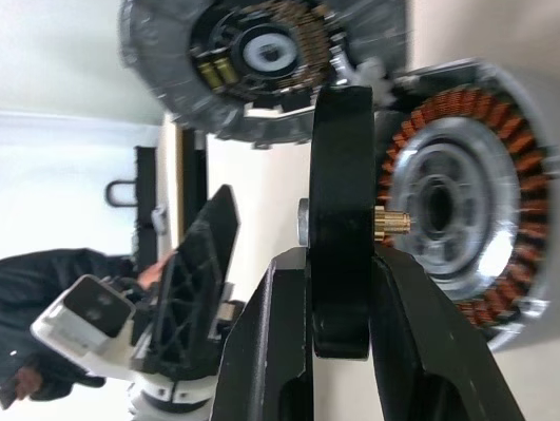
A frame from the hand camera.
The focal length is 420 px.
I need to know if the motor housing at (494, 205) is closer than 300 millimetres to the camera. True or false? true
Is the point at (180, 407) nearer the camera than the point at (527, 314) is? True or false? false
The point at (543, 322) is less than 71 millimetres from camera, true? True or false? false
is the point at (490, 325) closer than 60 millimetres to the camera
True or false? false
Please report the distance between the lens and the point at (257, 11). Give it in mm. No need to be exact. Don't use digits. one hundred twenty-three millimetres
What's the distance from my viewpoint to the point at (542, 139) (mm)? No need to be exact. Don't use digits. one hundred twelve millimetres
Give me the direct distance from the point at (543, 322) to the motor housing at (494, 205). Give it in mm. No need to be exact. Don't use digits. thirty-eight millimetres
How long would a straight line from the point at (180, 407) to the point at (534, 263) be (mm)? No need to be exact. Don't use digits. one hundred ninety millimetres
